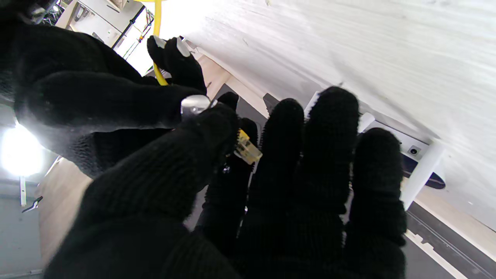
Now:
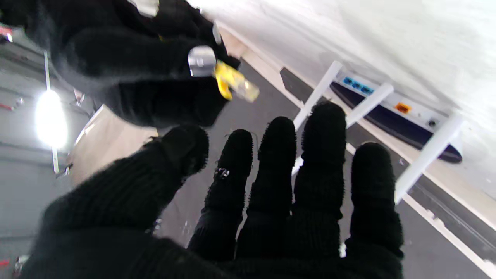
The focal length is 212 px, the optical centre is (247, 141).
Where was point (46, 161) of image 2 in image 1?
[12, 193]
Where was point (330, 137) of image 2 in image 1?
moved
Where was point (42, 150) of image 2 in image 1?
[8, 181]
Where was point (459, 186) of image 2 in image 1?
[442, 208]
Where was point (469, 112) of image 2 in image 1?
[448, 141]
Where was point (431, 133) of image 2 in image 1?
[415, 161]
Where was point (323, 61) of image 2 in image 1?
[305, 90]
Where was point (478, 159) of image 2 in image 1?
[459, 183]
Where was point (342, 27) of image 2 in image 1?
[322, 61]
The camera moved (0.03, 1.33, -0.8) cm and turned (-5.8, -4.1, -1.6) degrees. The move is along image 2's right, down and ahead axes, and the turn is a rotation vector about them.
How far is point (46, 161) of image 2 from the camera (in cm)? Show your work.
Match in image 1: (12, 193)
Lens distortion: too large to triangulate
Depth by eye ≈ 219.0 cm
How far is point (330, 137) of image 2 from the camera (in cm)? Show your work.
Match in image 1: it moved, so can't triangulate
Depth by eye ≈ 9.0 cm
